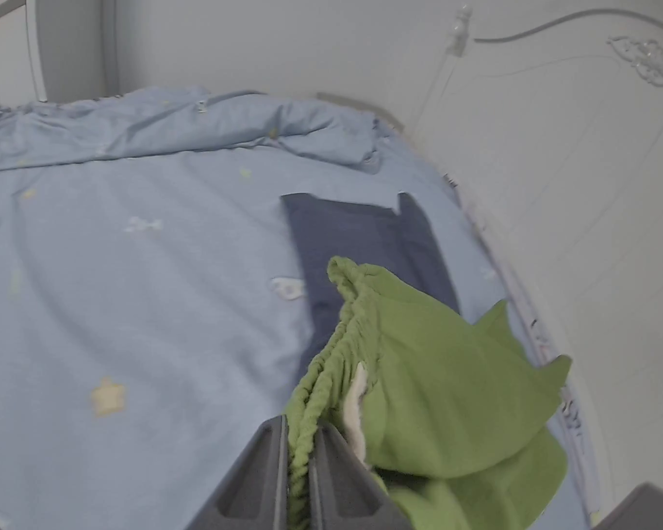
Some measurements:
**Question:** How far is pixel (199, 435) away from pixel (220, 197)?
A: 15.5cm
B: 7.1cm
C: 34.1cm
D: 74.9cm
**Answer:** C

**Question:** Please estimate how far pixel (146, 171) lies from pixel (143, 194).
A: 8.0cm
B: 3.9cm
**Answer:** A

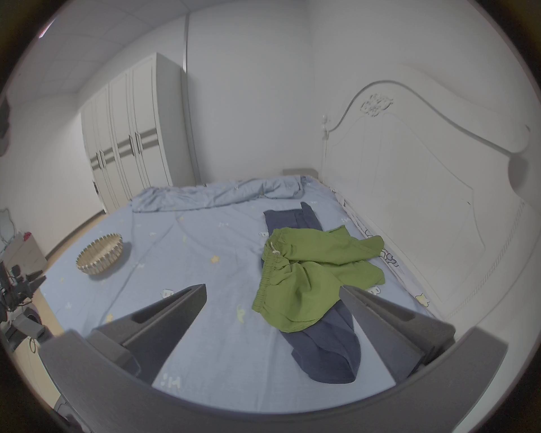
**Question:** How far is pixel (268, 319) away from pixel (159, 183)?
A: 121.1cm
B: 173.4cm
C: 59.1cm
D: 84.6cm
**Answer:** B

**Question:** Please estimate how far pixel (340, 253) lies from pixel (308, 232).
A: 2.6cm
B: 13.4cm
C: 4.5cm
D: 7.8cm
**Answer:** B

